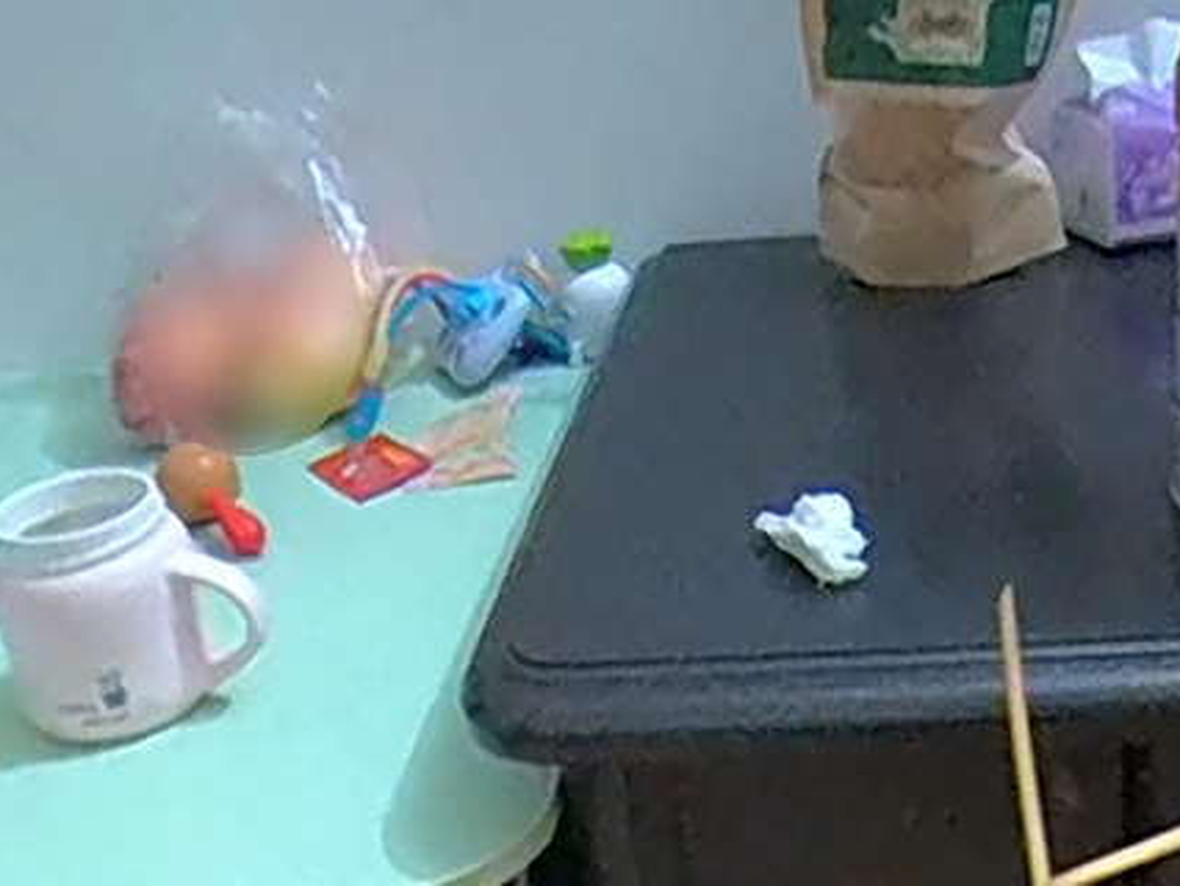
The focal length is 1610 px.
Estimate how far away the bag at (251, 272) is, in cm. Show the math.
Opposite edges: (260, 148), (258, 451)
Real size ≈ 18.0 cm
Size in the image = √((260 − 258)² + (451 − 148)²) = 303 px
Distance = focal length × real size ÷ size in the image = 1610 × 18.0 ÷ 303 = 95.6 cm
